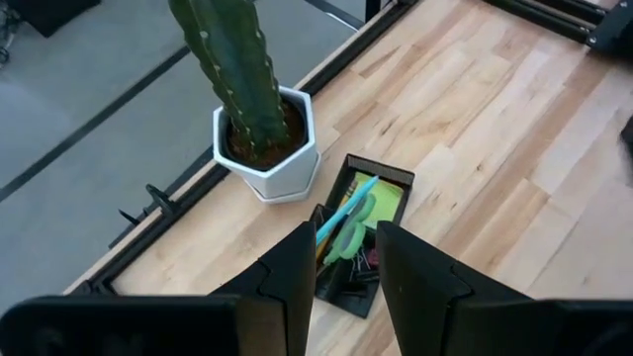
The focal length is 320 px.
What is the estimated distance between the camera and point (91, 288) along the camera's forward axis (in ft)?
1.540

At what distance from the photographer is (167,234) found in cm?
51.4

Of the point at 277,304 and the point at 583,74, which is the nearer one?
the point at 277,304

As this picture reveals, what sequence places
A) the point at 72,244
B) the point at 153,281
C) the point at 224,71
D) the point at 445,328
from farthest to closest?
the point at 72,244
the point at 153,281
the point at 224,71
the point at 445,328

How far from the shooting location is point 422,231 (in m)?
0.470

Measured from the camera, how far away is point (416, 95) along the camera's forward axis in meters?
0.569

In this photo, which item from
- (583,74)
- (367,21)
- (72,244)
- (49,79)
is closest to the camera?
(583,74)

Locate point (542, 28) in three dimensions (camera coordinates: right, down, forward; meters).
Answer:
(0.425, -0.289, 0.600)

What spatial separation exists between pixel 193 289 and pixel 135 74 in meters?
1.874

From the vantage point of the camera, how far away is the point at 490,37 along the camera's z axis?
606 millimetres

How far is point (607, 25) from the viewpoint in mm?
550

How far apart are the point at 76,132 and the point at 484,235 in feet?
6.920

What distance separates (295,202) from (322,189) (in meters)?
0.049

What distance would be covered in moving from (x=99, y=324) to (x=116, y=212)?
5.889 feet

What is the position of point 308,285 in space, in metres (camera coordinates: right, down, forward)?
(-0.003, 0.027, 0.084)

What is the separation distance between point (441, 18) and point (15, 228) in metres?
2.071

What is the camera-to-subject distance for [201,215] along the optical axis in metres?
0.522

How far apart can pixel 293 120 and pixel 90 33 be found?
2.427 meters

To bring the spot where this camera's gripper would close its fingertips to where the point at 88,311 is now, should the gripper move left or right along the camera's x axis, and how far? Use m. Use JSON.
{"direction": "left", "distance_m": 0.035}

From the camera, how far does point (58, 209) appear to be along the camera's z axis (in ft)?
5.235

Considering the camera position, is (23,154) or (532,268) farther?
(23,154)

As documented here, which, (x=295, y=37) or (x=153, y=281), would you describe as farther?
(x=295, y=37)

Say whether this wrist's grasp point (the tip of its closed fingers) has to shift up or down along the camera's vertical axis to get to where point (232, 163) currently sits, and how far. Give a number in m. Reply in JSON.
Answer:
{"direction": "up", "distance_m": 0.040}

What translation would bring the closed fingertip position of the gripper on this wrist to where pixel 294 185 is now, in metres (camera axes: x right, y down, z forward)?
(-0.045, -0.012, 0.353)

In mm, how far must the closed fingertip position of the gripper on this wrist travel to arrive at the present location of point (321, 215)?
349

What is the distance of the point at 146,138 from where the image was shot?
1701mm

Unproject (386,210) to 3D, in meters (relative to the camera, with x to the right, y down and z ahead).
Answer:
(0.100, 0.044, 0.476)
